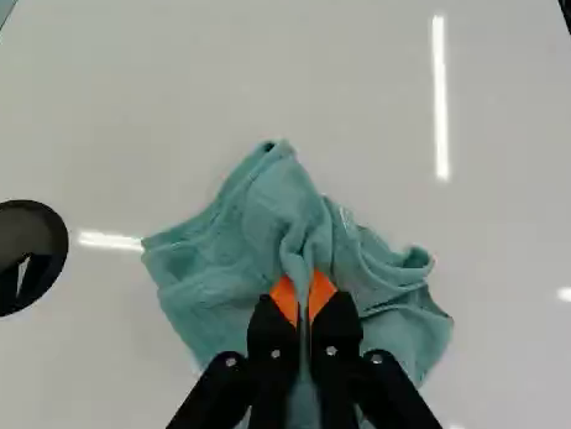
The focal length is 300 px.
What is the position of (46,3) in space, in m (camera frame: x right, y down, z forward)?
(-0.249, -0.220, 0.327)

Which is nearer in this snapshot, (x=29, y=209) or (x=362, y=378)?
(x=362, y=378)

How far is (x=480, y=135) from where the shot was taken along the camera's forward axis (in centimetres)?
26.8

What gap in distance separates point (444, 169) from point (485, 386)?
17.2cm

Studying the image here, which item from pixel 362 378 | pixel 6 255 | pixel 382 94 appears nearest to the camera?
pixel 362 378

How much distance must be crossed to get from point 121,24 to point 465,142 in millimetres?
354

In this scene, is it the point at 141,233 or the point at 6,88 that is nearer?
the point at 141,233

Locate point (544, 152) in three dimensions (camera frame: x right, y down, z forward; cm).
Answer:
(23.9, -5.7, 26.1)

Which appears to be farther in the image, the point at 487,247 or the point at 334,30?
the point at 334,30

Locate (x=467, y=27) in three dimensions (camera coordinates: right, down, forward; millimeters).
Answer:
(196, -200, 317)

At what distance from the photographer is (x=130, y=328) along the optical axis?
20.7cm

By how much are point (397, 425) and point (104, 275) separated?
0.215 meters

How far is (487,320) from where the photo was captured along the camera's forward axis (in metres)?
0.207

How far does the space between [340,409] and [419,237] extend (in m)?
0.170

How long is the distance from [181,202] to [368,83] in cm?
20.6

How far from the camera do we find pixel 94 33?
0.309m

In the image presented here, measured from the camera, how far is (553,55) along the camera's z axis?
1.002ft

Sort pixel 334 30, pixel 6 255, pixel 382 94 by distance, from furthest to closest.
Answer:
pixel 334 30
pixel 382 94
pixel 6 255

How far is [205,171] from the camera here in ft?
0.831

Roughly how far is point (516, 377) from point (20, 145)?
1.419ft

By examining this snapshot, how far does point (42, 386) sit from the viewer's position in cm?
19.4

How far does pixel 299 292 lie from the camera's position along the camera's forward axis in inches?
5.56

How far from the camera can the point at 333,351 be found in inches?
4.80
